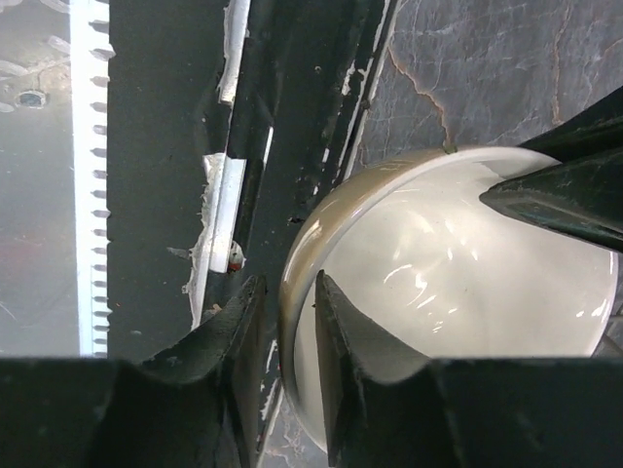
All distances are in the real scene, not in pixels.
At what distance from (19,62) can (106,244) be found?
9.0 cm

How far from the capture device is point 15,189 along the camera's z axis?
190 mm

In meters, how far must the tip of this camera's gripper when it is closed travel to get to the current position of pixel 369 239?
0.038

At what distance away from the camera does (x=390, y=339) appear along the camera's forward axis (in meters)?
0.090

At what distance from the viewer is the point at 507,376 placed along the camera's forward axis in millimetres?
34

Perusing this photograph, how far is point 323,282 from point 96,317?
0.168 meters

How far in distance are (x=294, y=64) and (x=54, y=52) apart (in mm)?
99

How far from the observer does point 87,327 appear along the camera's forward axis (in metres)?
0.238

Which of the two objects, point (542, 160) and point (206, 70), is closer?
point (542, 160)

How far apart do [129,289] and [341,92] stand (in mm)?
154

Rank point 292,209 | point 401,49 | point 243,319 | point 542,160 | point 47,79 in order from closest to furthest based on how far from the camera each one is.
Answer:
point 243,319 < point 542,160 < point 47,79 < point 401,49 < point 292,209

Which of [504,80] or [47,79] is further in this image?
[504,80]

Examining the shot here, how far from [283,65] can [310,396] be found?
13.7 centimetres

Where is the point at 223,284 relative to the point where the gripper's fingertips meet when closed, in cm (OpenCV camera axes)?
(-4.4, 1.2, 9.2)

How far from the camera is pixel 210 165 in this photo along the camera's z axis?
202mm

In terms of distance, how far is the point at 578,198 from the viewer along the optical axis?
0.102 meters

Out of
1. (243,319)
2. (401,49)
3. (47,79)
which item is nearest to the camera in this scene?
(243,319)

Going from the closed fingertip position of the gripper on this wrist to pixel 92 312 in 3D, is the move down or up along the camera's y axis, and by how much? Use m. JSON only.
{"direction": "down", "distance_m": 0.027}

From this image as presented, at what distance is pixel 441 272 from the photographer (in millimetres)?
177

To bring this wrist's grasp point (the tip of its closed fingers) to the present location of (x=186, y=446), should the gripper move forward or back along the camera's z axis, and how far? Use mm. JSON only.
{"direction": "back", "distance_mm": 103}

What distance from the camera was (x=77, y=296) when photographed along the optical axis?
226 mm

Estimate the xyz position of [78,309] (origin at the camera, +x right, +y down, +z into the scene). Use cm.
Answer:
(-13.1, 4.2, 23.0)

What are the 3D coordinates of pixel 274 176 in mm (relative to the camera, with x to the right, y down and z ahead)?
(-19, -29, 214)

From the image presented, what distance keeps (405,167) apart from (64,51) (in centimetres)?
14.5

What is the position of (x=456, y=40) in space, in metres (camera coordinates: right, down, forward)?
(0.067, -0.090, 0.197)

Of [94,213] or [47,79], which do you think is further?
[94,213]

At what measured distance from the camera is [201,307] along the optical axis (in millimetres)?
245
